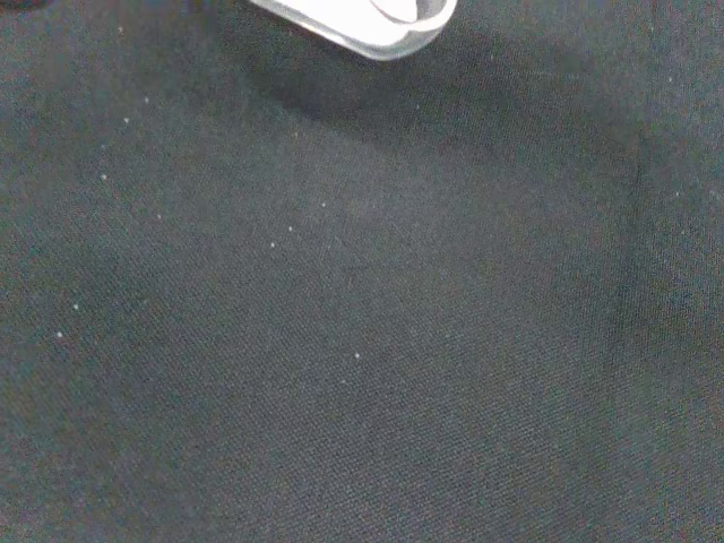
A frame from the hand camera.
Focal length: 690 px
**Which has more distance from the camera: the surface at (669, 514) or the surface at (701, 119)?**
Of the pair the surface at (701, 119) and the surface at (669, 514), the one farther out is the surface at (701, 119).

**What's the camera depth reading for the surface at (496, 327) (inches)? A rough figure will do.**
The camera is separated from the surface at (496, 327) by 6 inches.

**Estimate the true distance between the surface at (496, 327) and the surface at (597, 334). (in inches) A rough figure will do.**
As the crow flies, the surface at (496, 327) to the surface at (597, 334) is 1 inch.

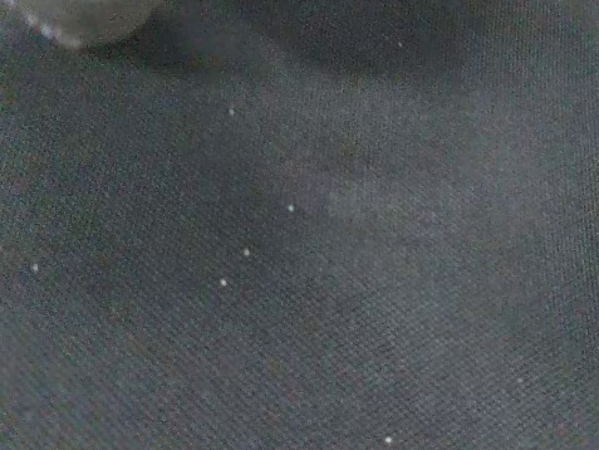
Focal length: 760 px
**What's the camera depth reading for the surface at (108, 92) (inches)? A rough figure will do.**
The camera is separated from the surface at (108, 92) by 5 inches.

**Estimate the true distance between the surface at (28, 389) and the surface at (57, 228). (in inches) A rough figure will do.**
As the crow flies, the surface at (28, 389) to the surface at (57, 228) is 1 inch.

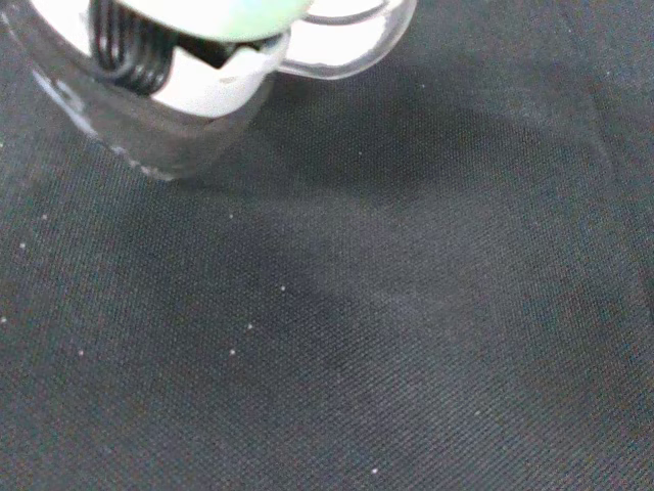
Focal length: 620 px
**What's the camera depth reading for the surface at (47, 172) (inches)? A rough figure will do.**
The camera is separated from the surface at (47, 172) by 5 inches.

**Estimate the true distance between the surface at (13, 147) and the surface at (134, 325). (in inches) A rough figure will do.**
As the crow flies, the surface at (13, 147) to the surface at (134, 325) is 2 inches.

